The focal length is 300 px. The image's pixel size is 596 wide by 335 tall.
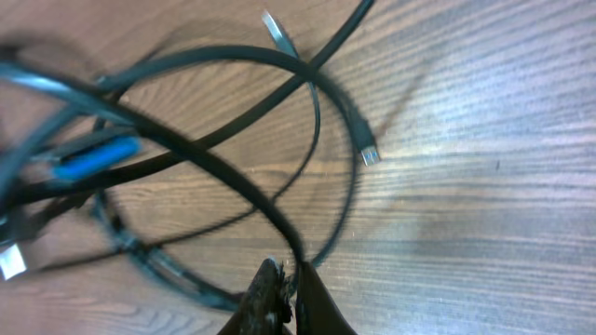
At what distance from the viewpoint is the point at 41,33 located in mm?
532

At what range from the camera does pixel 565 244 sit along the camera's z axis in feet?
0.623

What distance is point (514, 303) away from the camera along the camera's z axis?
0.664 feet

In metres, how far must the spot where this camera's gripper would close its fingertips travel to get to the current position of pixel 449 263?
0.174

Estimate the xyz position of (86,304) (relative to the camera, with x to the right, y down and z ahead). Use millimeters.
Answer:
(-318, 211, 455)

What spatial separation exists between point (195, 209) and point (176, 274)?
8.6 cm

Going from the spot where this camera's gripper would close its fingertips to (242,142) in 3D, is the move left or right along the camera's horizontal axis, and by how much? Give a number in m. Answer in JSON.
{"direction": "left", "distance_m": 0.054}

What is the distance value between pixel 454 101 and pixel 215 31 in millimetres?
255

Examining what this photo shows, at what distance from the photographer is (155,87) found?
380mm

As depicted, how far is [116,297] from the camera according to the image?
41.7 centimetres

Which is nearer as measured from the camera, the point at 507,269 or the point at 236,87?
the point at 507,269

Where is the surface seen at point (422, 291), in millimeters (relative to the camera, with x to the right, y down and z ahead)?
(97, 96, 230)

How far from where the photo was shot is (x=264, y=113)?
0.300m

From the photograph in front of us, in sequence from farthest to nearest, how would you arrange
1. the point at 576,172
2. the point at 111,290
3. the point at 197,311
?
the point at 111,290, the point at 197,311, the point at 576,172

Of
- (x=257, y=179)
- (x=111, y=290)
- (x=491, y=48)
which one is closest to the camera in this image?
(x=491, y=48)

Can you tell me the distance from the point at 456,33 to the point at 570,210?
14.1cm

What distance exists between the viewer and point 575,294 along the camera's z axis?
18.7cm

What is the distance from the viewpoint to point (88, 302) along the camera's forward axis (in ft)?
1.482

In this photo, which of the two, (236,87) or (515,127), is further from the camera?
(236,87)

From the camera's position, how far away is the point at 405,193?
0.236 metres

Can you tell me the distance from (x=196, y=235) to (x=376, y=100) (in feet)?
0.796

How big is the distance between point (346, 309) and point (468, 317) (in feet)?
0.303

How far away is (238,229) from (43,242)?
1.436ft

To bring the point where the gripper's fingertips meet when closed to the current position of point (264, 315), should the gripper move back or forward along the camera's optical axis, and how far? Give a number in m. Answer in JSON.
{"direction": "back", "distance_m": 0.033}

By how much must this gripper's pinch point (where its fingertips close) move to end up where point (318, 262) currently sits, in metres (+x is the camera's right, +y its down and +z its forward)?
(0.021, 0.052, 0.177)

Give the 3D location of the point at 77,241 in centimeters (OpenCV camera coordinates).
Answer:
(-34.0, 11.8, 46.7)
